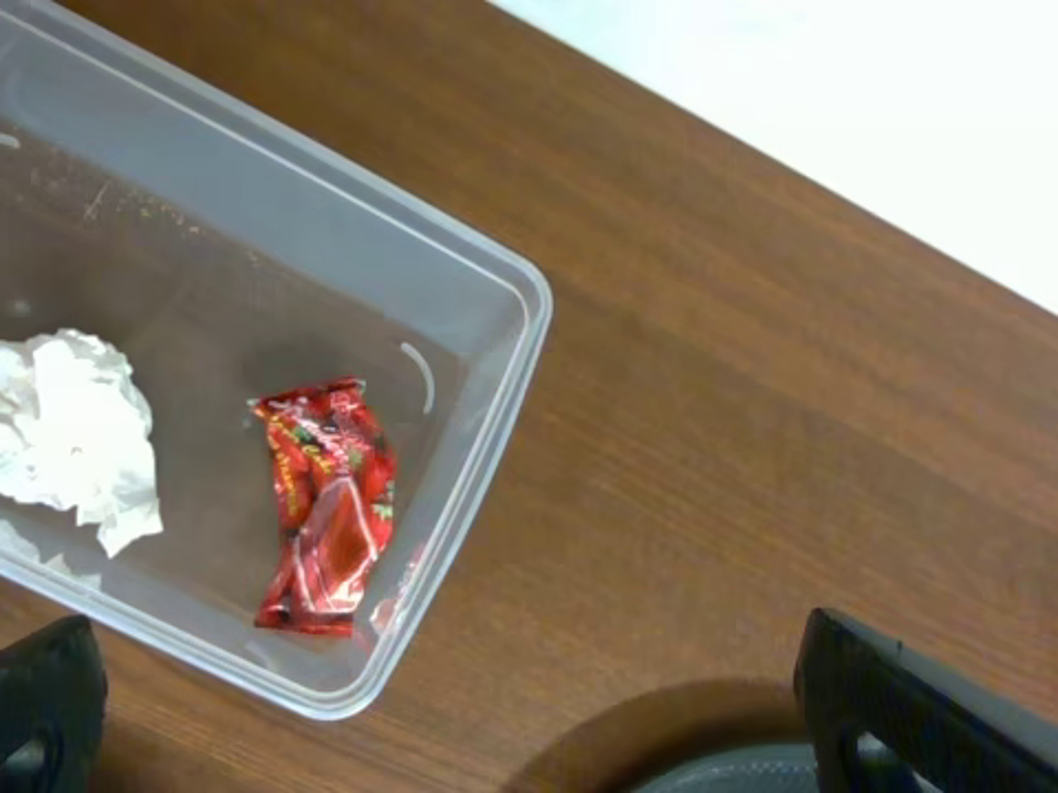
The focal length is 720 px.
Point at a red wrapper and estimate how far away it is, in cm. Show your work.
Location: (333, 459)
Edges: (324, 386), (327, 633)
Apparent size = √((327 − 324)² + (633 − 386)²) = 247 px
True size ≈ 10.8 cm
Distance from the camera = focal length × true size / apparent size = 720 × 10.8 / 247 = 31.5 cm
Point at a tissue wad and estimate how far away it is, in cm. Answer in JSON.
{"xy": [54, 408], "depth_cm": 28.3}
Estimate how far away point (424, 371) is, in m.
0.372
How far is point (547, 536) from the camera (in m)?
0.365
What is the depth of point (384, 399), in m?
0.364
